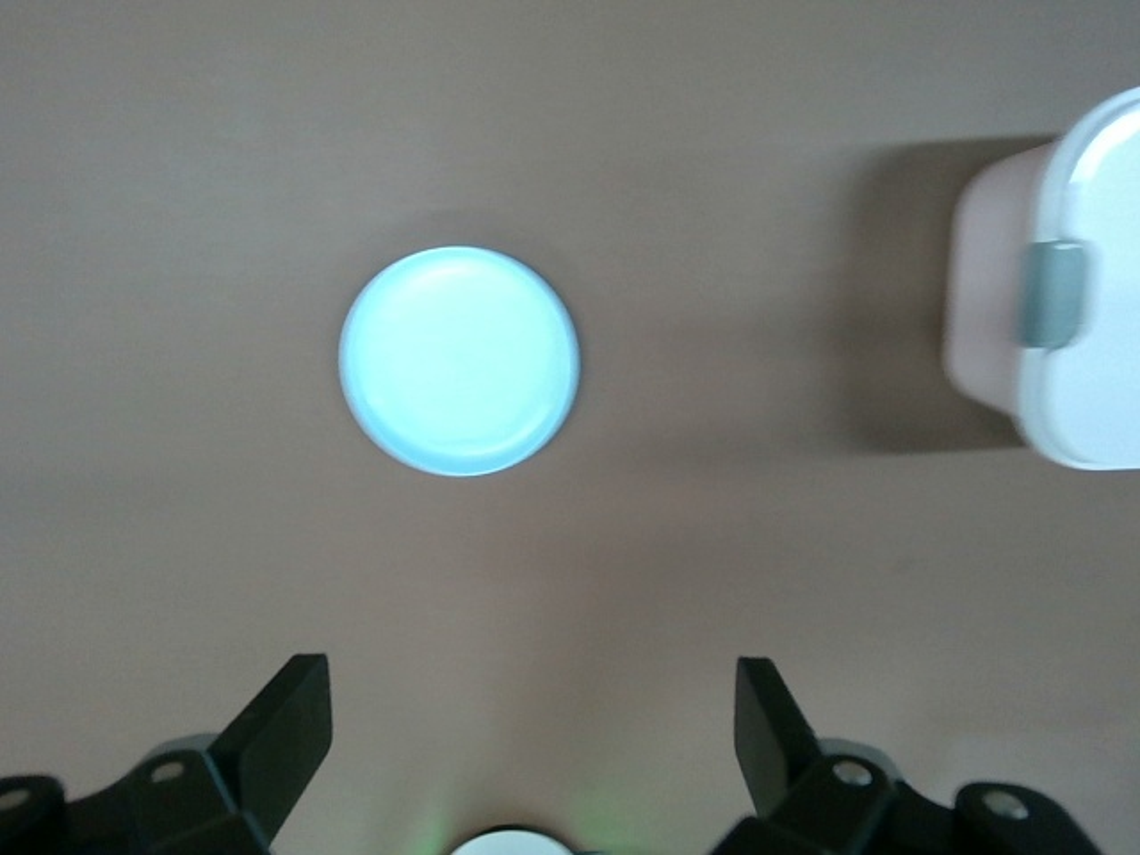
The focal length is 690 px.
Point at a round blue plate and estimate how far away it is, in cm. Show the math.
Position in the image: (460, 362)
Edge pixels: (339, 361), (579, 361)
Size in the image = 579 − 339 = 240 px
Physical size ≈ 19.3 cm
Depth = focal length × physical size / size in the image = 690 × 19.3 / 240 = 55.5 cm
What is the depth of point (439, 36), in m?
0.512
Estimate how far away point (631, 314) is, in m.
0.569
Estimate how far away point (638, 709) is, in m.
0.662
